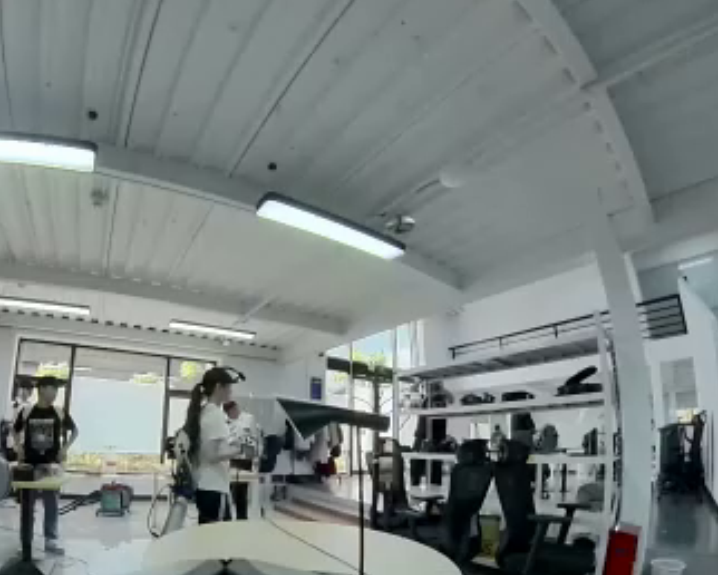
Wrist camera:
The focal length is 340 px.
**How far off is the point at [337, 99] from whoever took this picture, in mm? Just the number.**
1560

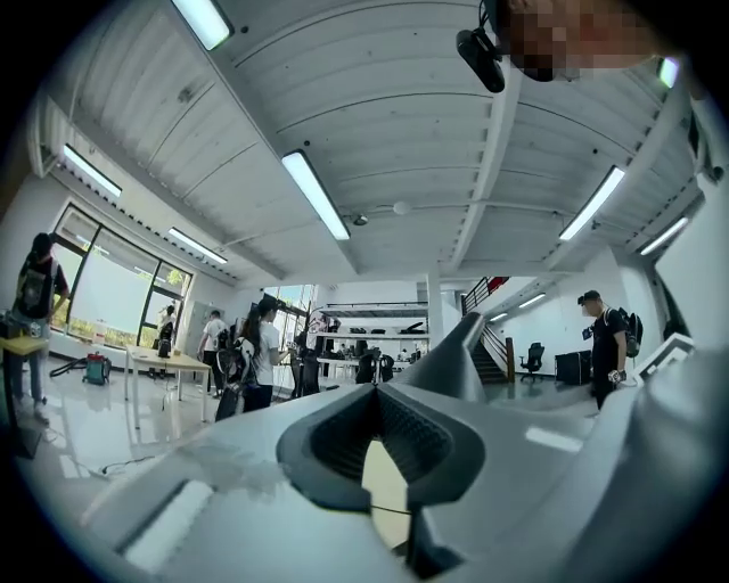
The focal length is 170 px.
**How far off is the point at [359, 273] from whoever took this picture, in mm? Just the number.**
2761

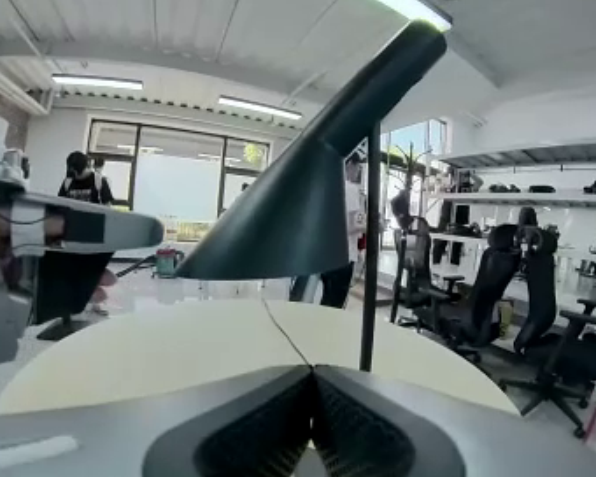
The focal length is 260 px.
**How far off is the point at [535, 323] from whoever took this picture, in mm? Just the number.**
988

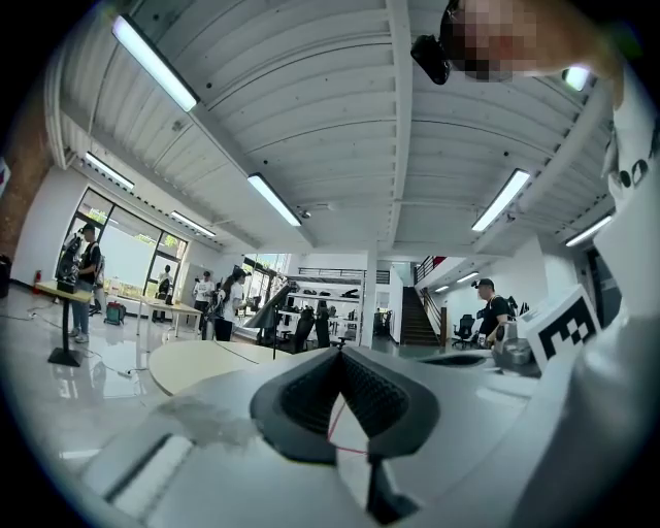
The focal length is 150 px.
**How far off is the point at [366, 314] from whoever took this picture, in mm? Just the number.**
2571

